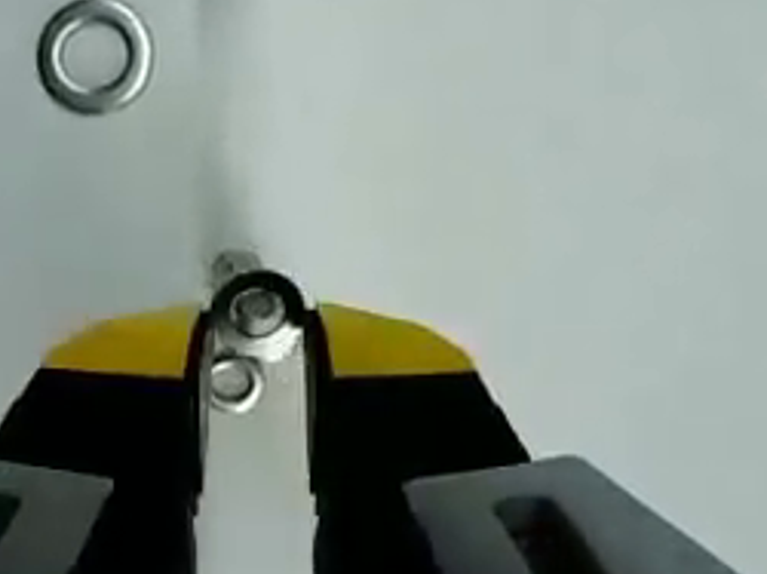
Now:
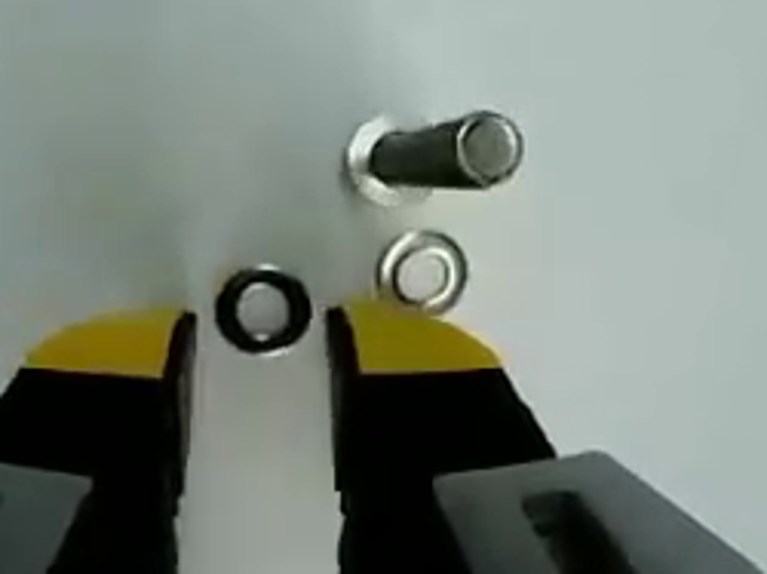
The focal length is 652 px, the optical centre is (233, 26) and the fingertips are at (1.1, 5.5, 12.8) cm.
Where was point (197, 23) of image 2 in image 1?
[97, 165]
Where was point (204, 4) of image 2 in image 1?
[100, 150]
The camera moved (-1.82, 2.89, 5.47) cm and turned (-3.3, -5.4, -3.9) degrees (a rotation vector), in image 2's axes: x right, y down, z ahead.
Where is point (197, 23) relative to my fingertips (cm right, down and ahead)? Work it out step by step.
In image 1: (97, 165)
Lens distortion: small
With the camera's turn undone = (97, 165) rotated by (3.3, 5.4, 3.9) degrees = (153, 117)
Parallax in y = 117 - 23 = 94 px
Pixels from centre = 117 - 26 = 91 px
Depth = (focal length * move down - pixels from centre * move ahead) / parallax = (652 * 2.89 - 91 * 5.47) / 94 = (1884.28 - 497.77) / 94 = 1386.51 / 94 = 14.8 cm
Right of the camera = (x - centre x) * depth / focal length = (197 - 233) * 14.8 / 652 = -0.8 cm
Down from the camera = (y - centre y) * depth / focal length = (23 - 26) * 14.8 / 652 = -0.1 cm
From the fingertips = (right, down, depth) - fingertips = (-0.8, -0.1, 14.8) - (1.1, 5.5, 12.8) = (-1.9, -5.6, 2.0) cm
Is that point where the fingertips would close? no
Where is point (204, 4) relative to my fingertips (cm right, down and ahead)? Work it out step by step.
In image 1: (100, 150)
Lens distortion: small
With the camera's turn undone = (100, 150) rotated by (3.3, 5.4, 3.9) degrees = (157, 103)
Parallax in y = 103 - 4 = 99 px
Pixels from centre = 103 - 26 = 77 px
Depth = (focal length * move down - pixels from centre * move ahead) / parallax = (652 * 2.89 - 77 * 5.47) / 99 = (1884.28 - 421.19) / 99 = 1463.09 / 99 = 14.8 cm
Right of the camera = (x - centre x) * depth / focal length = (204 - 233) * 14.8 / 652 = -0.7 cm
Down from the camera = (y - centre y) * depth / focal length = (4 - 26) * 14.8 / 652 = -0.5 cm
From the fingertips = (right, down, depth) - fingertips = (-0.7, -0.5, 14.8) - (1.1, 5.5, 12.8) = (-1.8, -6.0, 2.0) cm
Is that point where the fingertips would close? no
